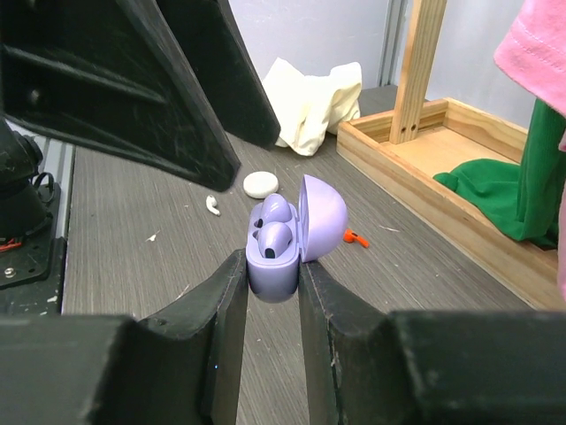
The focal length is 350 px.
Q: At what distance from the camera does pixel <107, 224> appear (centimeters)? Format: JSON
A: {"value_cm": 45.1}
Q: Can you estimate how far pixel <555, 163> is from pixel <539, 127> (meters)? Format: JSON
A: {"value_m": 0.032}
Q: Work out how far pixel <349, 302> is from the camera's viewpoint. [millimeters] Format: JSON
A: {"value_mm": 88}
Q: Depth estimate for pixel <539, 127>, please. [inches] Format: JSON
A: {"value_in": 10.3}
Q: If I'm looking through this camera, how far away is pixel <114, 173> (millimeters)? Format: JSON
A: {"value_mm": 548}
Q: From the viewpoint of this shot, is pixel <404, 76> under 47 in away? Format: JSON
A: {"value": true}
